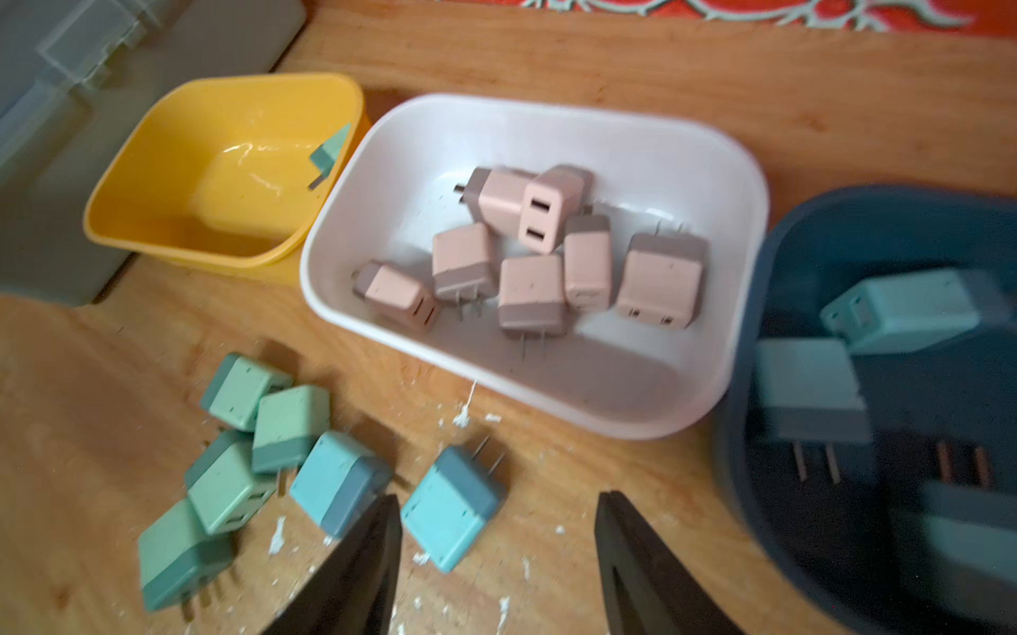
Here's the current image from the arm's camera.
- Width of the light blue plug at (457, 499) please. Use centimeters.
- 4.0 cm
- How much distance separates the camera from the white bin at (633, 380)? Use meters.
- 0.214 m
